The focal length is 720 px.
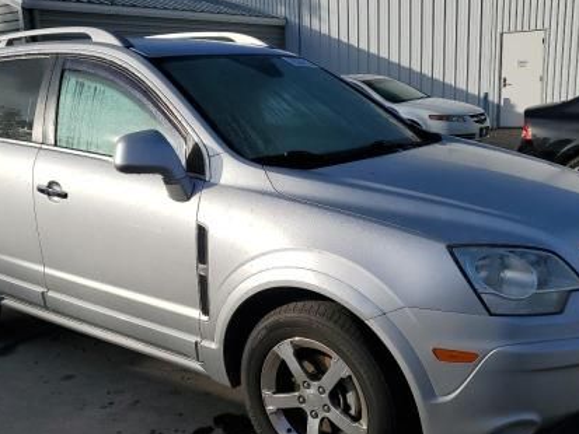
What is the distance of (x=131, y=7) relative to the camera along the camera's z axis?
14.6m

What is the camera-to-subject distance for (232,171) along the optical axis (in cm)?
291

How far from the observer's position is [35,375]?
154 inches

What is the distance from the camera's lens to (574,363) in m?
2.38

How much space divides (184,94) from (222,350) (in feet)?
3.68

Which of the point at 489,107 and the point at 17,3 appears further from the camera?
the point at 489,107

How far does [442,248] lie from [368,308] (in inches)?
12.6

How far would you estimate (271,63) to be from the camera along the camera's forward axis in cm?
384

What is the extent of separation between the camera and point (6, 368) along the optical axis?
4.03m

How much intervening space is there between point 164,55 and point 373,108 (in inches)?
47.4

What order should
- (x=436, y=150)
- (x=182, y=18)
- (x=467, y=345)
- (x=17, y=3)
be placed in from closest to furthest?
(x=467, y=345) < (x=436, y=150) < (x=17, y=3) < (x=182, y=18)

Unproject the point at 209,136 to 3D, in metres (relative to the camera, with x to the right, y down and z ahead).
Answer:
(-0.33, -0.33, 3.01)

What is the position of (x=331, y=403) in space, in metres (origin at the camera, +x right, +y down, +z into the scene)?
(0.16, 0.70, 2.67)

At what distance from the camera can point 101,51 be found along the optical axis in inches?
137

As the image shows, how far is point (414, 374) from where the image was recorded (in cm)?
240

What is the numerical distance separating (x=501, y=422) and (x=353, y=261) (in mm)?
734

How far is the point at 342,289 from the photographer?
98.0 inches

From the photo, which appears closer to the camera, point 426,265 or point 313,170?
point 426,265

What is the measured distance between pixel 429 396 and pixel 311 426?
1.80ft

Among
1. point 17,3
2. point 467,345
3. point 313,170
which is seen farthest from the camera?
point 17,3

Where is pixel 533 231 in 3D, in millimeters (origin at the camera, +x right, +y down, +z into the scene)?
(848, 52, 2505)

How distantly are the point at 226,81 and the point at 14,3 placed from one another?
11043mm

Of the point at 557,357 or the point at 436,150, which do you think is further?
the point at 436,150
